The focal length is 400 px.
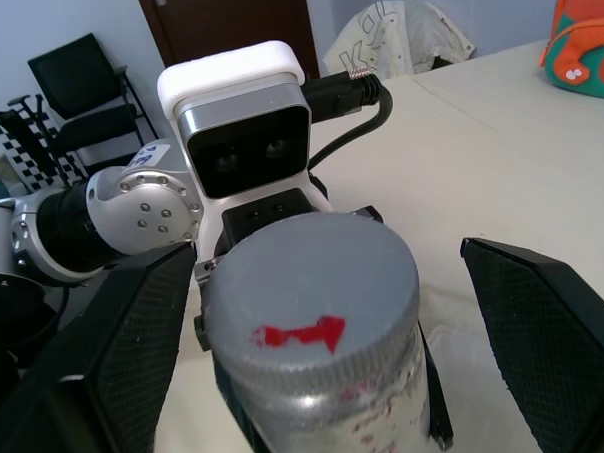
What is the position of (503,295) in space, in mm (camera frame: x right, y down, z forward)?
(43, 15, 84)

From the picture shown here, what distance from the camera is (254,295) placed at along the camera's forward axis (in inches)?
3.43

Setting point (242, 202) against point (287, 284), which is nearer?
point (287, 284)

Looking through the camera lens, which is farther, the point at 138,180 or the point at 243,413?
the point at 138,180

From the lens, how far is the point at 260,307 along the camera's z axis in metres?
0.08

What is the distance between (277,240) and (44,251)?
8.77 inches

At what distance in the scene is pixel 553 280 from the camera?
0.233 feet

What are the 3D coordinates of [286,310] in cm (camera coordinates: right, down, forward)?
(-0.3, 1.7, 8.2)

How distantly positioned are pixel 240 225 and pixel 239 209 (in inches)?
0.42

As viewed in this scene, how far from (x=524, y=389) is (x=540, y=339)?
1.2cm

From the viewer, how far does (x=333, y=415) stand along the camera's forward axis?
7.8 centimetres

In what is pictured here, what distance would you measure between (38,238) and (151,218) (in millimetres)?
81

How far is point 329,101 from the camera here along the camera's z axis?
0.16 metres

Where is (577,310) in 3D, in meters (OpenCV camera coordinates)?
(0.045, 0.014, 0.064)

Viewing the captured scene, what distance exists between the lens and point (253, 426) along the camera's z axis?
9.1 centimetres

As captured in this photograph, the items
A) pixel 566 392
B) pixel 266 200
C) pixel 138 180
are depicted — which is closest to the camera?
pixel 566 392

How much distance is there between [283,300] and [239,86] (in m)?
0.08

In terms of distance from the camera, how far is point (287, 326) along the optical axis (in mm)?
80

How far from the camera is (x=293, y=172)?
0.527ft

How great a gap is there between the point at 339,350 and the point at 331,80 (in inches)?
4.69

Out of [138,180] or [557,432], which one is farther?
[138,180]

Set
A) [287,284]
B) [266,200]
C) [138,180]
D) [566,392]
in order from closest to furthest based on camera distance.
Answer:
[566,392] → [287,284] → [266,200] → [138,180]

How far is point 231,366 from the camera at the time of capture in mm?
82
